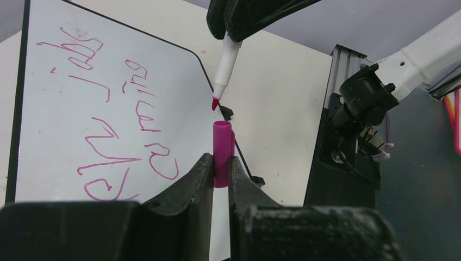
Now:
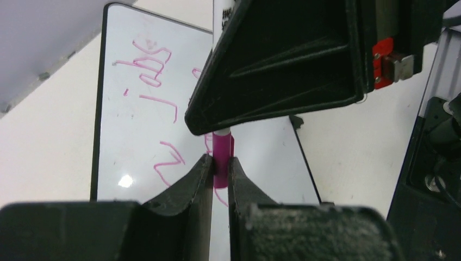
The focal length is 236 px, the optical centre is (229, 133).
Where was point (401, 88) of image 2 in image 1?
[310, 87]
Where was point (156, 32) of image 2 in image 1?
[86, 23]
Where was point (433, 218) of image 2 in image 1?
[340, 184]
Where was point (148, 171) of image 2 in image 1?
[79, 142]
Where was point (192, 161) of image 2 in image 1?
[127, 137]
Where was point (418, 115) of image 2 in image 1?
[324, 107]
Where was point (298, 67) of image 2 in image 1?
moved
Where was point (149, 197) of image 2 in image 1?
[80, 165]
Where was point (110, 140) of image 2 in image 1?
[34, 111]
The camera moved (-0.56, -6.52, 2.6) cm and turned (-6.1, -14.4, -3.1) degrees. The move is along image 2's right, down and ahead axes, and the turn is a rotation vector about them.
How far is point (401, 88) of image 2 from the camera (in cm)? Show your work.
Match in image 1: (310, 87)
Lens distortion: small
With the camera's turn undone = (310, 87) rotated by (6.1, 14.4, 3.1) degrees = (392, 59)
Parallax in y = 59 - 88 = -29 px
Pixels from centre = 59 - 133 = -74 px
Depth = (focal length * move down - pixels from centre * move ahead) / parallax = (236 * (-6.52) - (-74) * 2.6) / (-29) = (-1538.72 - (-192.4)) / (-29) = -1346.32 / (-29) = 46.4 cm
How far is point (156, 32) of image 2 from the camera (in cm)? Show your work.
Match in image 1: (86, 23)
Lens distortion: small
With the camera's turn undone = (86, 23) rotated by (6.1, 14.4, 3.1) degrees = (159, -1)
Parallax in y = -1 - 32 = -33 px
Pixels from centre = -1 - 133 = -134 px
Depth = (focal length * move down - pixels from centre * move ahead) / parallax = (236 * (-6.52) - (-134) * 2.6) / (-33) = (-1538.72 - (-348.4)) / (-33) = -1190.32 / (-33) = 36.1 cm
